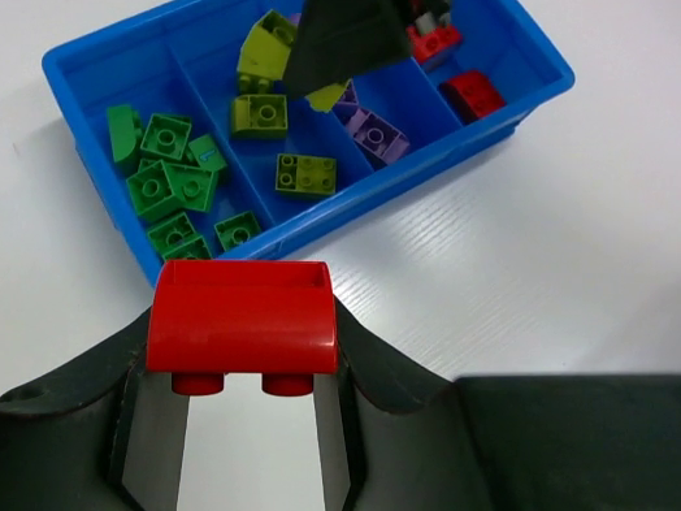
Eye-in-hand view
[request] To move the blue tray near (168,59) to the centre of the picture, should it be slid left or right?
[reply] Right
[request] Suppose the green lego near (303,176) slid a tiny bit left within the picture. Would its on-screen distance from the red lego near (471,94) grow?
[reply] Yes
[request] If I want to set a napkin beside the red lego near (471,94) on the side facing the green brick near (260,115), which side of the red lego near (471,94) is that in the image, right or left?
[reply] Left
